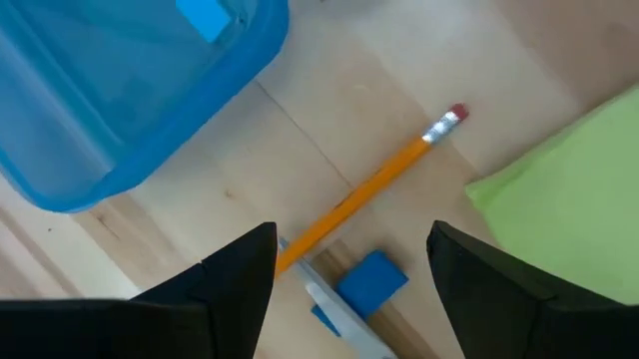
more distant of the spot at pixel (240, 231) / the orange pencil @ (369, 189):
the spot at pixel (240, 231)
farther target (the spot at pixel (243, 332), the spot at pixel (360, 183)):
the spot at pixel (360, 183)
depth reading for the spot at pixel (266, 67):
5.7 in
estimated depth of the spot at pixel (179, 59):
6.0 in
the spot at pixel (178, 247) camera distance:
6.8 in
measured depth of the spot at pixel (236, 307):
2.8 in
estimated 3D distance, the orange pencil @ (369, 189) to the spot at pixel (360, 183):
0.3 in
